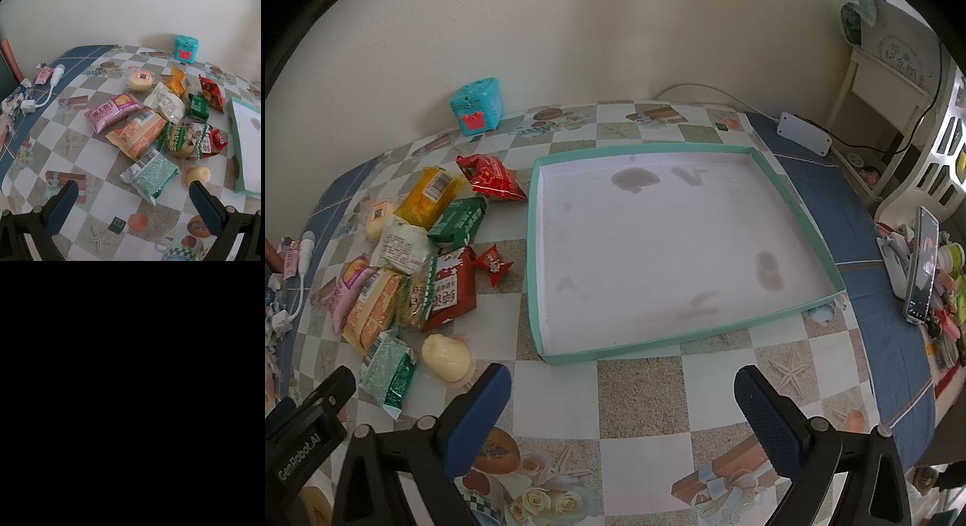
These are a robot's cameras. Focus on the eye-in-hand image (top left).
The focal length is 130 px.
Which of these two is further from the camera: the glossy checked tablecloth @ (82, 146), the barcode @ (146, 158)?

glossy checked tablecloth

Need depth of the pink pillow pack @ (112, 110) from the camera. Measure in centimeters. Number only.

22.6

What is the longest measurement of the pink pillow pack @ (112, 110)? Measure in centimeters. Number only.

10.0

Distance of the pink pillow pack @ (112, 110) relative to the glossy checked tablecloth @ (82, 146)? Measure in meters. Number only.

0.088

